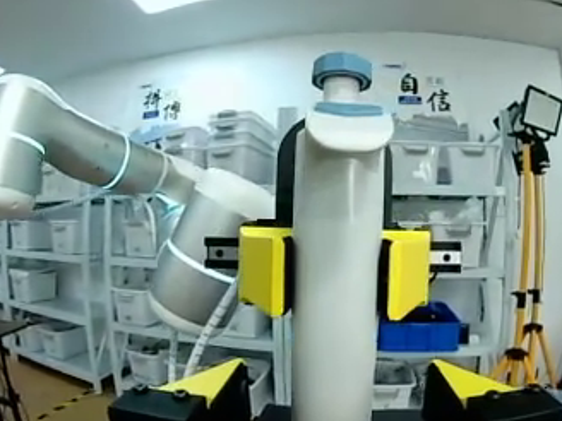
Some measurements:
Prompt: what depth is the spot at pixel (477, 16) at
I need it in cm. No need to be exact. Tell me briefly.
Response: In this image, the depth of the spot at pixel (477, 16) is roughly 195 cm.

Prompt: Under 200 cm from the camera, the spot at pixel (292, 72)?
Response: Nope

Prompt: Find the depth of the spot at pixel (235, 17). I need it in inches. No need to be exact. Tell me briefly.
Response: The camera is separated from the spot at pixel (235, 17) by 92 in.

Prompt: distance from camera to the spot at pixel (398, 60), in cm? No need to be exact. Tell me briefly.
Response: The spot at pixel (398, 60) lies at roughly 233 cm from the camera.

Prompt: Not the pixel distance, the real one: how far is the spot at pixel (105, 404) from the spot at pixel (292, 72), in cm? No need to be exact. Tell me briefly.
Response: The spot at pixel (105, 404) and the spot at pixel (292, 72) are 263 cm apart.

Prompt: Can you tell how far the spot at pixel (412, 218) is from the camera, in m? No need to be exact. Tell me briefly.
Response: The spot at pixel (412, 218) is at a depth of 2.05 m.

